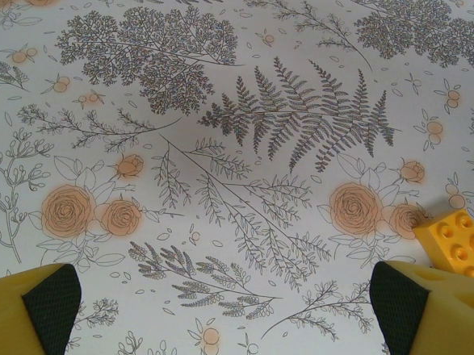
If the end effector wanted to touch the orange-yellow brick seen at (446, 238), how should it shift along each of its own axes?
right 15.2 centimeters, down 6.7 centimeters, forward 9.9 centimeters
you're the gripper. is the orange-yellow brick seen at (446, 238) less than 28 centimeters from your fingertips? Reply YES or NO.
YES
